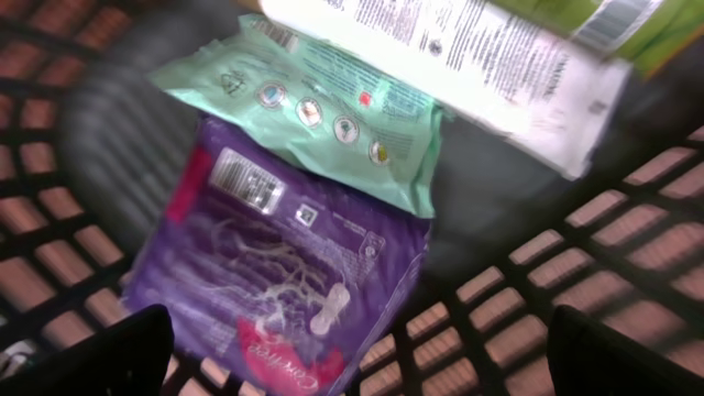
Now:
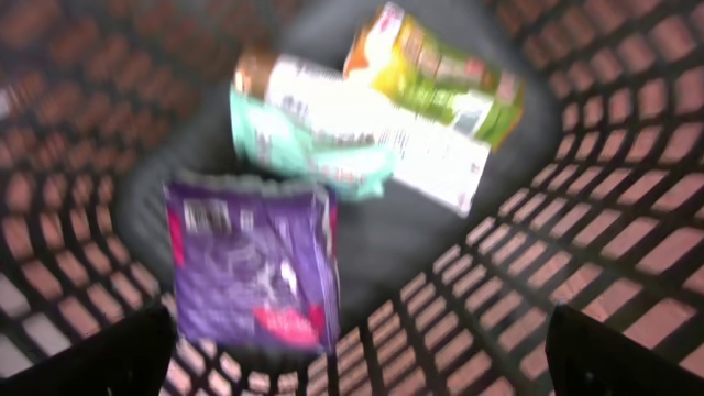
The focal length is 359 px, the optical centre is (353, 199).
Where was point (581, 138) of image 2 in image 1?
out of view
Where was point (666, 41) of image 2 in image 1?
out of view
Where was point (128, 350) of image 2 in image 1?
on the gripper
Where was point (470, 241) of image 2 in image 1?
[582, 224]
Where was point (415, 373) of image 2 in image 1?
out of view
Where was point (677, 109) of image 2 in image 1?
out of view
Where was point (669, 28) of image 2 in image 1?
out of view
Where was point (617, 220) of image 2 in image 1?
out of view
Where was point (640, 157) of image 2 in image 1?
out of view
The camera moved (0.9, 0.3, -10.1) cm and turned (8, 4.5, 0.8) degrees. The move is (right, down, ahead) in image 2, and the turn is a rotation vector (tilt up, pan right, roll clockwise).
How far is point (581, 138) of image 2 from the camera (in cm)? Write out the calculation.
Match in image 1: out of view, so can't triangulate
Depth by eye ≈ 27.2 cm
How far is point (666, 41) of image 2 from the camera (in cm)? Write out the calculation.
Match in image 1: out of view, so can't triangulate
Depth by eye ≈ 19.6 cm
